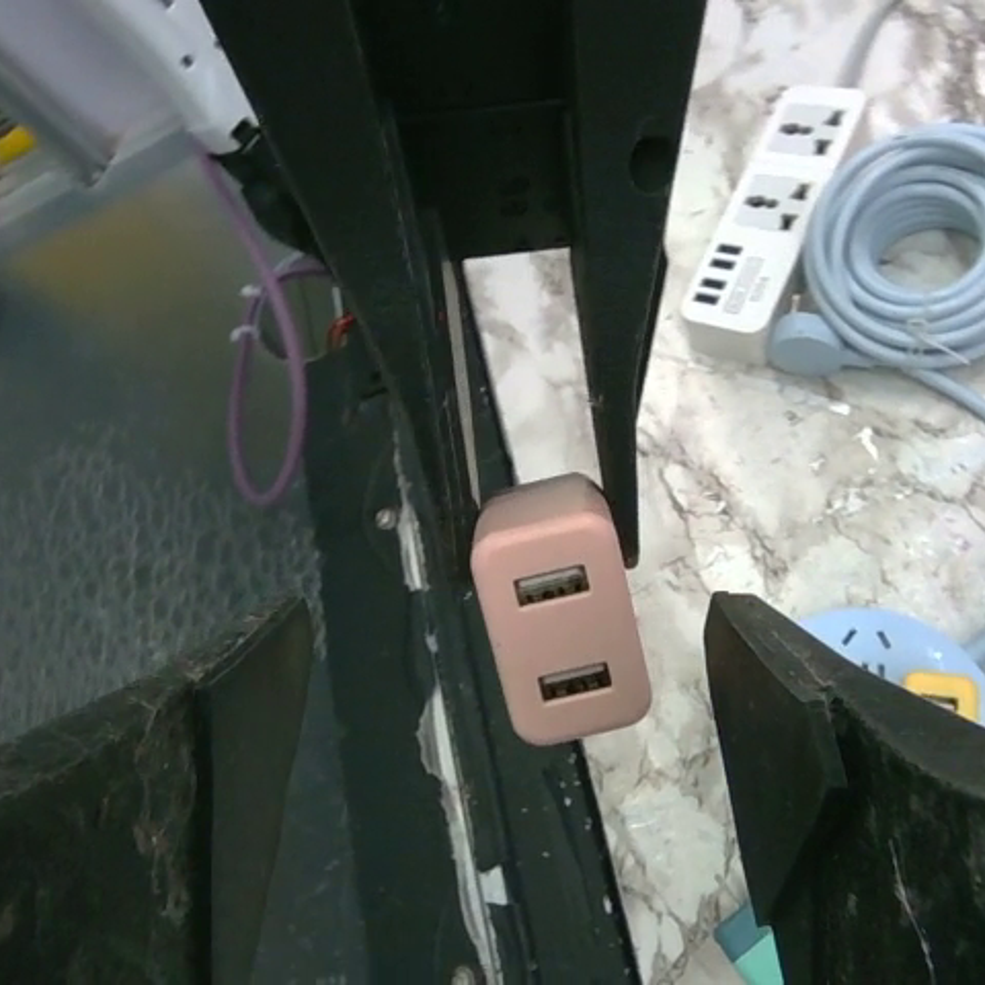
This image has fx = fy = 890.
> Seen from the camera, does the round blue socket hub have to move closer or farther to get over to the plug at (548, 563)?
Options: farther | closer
closer
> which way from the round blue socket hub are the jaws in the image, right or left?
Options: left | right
left
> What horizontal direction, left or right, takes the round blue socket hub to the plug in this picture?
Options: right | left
left
